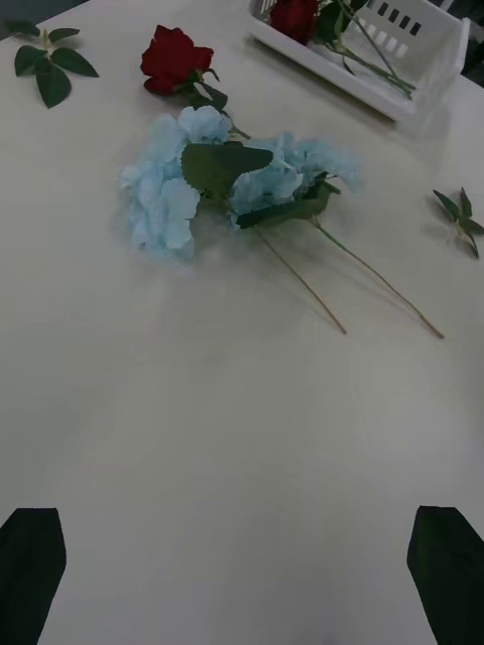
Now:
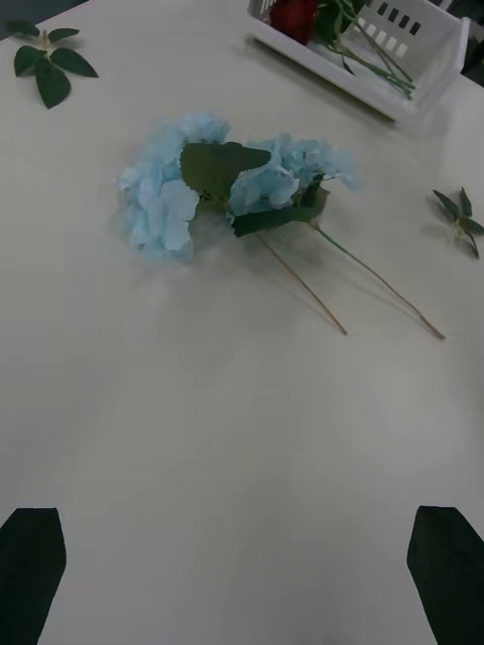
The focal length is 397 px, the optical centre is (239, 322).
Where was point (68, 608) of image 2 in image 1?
[68, 605]
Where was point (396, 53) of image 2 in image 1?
[397, 54]
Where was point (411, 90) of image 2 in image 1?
[412, 90]
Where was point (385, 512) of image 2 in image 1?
[386, 511]
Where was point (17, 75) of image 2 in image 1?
[18, 74]
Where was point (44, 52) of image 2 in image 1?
[45, 52]
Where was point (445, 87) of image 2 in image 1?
[445, 87]
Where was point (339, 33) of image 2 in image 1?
[339, 33]
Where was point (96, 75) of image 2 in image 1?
[96, 74]
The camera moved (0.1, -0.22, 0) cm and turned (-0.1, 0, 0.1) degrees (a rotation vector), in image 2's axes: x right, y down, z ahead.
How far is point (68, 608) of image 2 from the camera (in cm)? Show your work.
Match in image 1: (68, 605)
Lens distortion: too large to triangulate
Depth ≈ 24.8 cm
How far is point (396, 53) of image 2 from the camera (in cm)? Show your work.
Match in image 1: (397, 54)
Lens distortion: too large to triangulate
Depth ≈ 80.4 cm
